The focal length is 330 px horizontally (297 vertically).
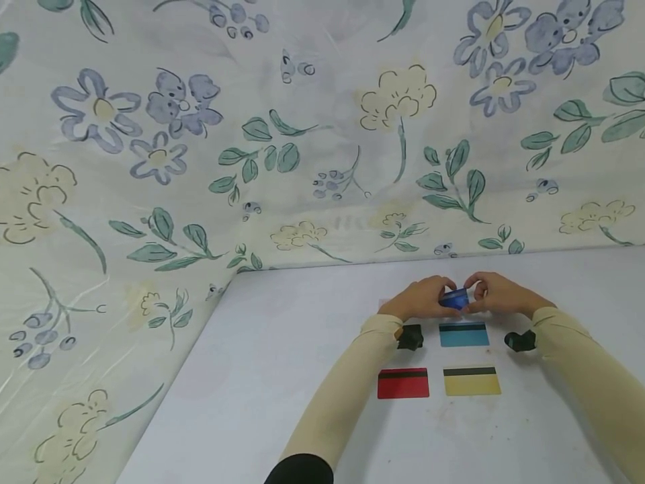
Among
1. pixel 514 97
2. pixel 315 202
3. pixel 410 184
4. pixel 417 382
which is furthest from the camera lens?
pixel 315 202

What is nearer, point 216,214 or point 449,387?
point 449,387

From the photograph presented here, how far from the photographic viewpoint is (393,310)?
0.54 m

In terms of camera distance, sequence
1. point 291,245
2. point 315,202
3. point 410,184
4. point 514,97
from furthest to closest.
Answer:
point 291,245 > point 315,202 > point 410,184 > point 514,97

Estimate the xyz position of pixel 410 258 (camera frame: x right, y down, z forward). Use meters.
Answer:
(0.207, 0.044, 0.745)

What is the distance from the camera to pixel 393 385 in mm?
535

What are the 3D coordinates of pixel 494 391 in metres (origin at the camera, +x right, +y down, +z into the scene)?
(0.271, 0.265, 0.481)

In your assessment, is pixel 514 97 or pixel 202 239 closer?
pixel 514 97

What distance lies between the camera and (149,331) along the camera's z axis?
644mm

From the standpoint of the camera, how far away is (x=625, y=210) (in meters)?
0.53

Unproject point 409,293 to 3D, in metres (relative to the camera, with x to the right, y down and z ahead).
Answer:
(0.154, 0.102, 0.564)

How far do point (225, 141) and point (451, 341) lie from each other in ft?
1.85

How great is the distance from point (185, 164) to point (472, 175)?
1.665 ft

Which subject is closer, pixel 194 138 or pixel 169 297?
pixel 194 138

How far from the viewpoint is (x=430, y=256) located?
73.7 cm

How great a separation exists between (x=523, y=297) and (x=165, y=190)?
0.63 meters

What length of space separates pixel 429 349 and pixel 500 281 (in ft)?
0.61

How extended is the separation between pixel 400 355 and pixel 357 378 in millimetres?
159

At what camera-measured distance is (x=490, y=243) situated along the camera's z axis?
67.0cm

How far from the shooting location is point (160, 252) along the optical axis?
647 mm

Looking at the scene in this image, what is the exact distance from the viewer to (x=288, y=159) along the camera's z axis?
59.4 cm

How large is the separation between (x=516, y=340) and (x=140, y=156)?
2.179 feet

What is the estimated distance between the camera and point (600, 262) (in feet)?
1.92
